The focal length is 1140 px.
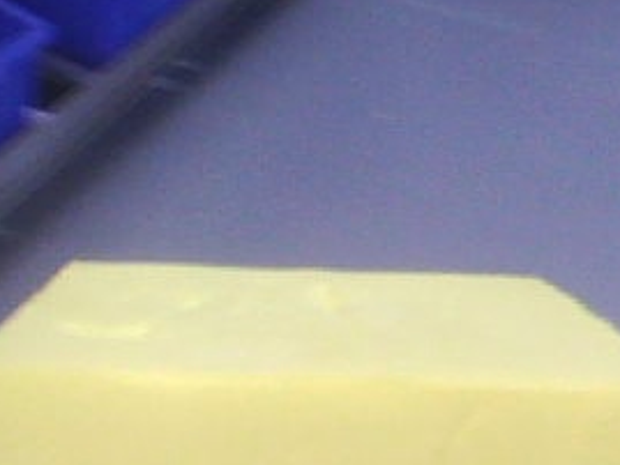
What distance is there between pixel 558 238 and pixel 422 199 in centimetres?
22.4

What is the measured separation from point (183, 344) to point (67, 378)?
11 millimetres

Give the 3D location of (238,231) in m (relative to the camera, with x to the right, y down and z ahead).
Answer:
(-0.110, -0.002, 1.751)

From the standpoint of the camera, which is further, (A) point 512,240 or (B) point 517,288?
(A) point 512,240

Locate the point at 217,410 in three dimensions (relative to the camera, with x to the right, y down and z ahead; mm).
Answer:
(-7, 13, 84)

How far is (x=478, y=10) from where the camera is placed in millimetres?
2358

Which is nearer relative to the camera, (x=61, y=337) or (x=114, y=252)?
(x=61, y=337)

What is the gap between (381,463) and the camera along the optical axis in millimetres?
85

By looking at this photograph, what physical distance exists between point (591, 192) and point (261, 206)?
0.539m

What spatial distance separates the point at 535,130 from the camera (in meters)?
2.008

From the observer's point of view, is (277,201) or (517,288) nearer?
(517,288)

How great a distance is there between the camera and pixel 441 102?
2072 millimetres

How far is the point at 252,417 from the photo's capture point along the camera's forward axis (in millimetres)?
84

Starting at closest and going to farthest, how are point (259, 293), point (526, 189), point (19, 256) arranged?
1. point (259, 293)
2. point (19, 256)
3. point (526, 189)

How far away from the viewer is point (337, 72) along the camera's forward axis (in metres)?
2.139

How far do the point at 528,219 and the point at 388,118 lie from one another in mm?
353

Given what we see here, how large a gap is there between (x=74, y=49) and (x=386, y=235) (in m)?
0.549

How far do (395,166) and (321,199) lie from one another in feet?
0.511

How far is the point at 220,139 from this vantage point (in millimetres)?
1952

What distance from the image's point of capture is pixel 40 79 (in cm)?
170.3

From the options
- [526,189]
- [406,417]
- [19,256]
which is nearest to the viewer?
[406,417]

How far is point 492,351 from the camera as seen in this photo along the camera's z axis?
91mm

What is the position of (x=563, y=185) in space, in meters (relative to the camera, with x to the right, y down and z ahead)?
(0.417, -0.078, 1.880)
